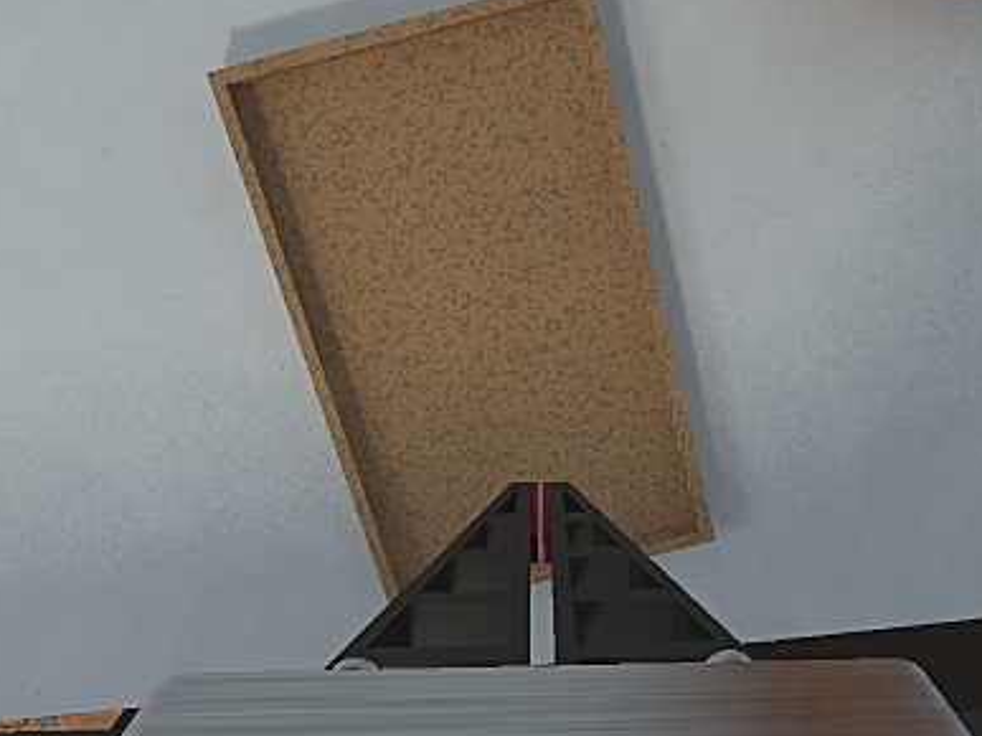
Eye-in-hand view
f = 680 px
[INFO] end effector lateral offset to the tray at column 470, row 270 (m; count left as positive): 0.023
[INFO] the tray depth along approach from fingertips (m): 0.109
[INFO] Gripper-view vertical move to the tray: up
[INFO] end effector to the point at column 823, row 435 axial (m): 0.113
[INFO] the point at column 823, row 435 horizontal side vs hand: right
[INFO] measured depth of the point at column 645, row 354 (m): 0.237
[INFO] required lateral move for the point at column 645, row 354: right
